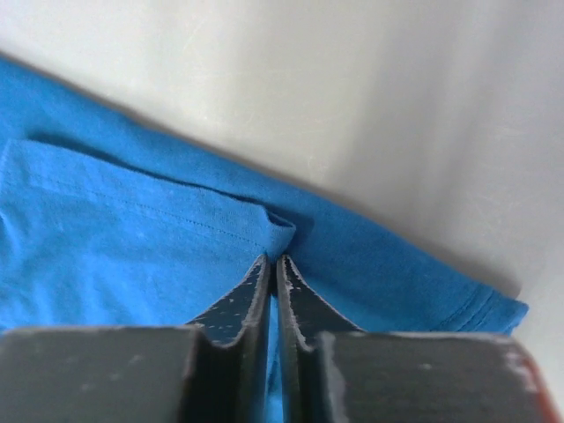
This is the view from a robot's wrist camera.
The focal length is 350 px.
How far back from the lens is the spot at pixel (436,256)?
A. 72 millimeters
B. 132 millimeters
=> B.
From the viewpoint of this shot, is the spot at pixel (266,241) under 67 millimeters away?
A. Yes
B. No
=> B.
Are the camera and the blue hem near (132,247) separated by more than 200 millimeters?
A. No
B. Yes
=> A.
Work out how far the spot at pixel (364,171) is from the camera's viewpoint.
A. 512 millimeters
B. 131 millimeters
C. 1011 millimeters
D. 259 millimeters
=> B.
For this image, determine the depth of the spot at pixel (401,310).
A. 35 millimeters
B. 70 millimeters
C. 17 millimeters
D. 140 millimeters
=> D.
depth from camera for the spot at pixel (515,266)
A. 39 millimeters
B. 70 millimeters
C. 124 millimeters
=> C.
